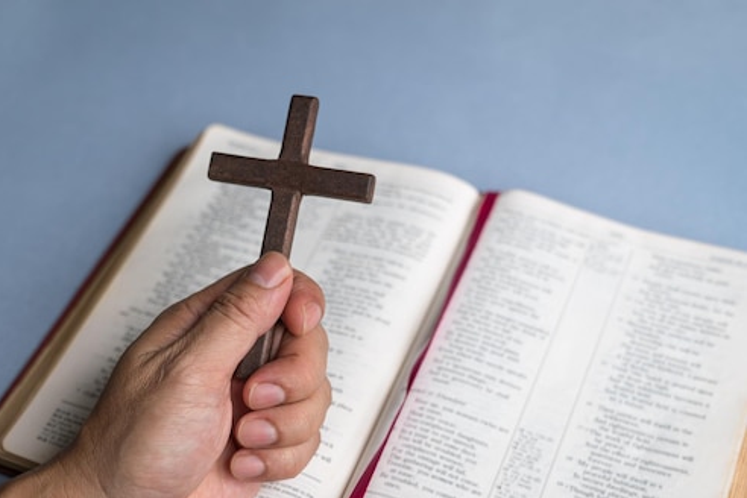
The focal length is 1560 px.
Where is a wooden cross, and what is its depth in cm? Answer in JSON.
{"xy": [289, 196], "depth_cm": 56.2}
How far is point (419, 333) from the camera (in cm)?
63.7
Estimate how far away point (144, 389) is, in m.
0.55
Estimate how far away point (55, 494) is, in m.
0.55
